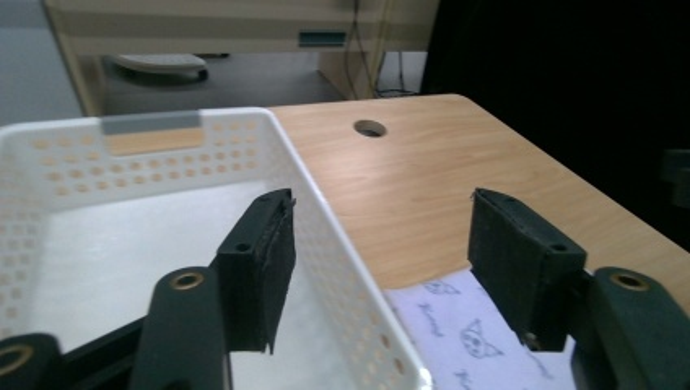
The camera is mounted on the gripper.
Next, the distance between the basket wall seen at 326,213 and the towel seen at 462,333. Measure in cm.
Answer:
13.1
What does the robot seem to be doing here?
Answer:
Probably putting a cloth into a basket
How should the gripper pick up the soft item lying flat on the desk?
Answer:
Pinch a bit of the fabric from above, close the jaws gently, and lift it slowly.
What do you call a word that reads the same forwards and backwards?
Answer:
A palindrome
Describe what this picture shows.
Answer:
Two black gripper jaws hover over a wooden desk that holds an empty white plastic basket and a pale cloth printed with small animal drawings.
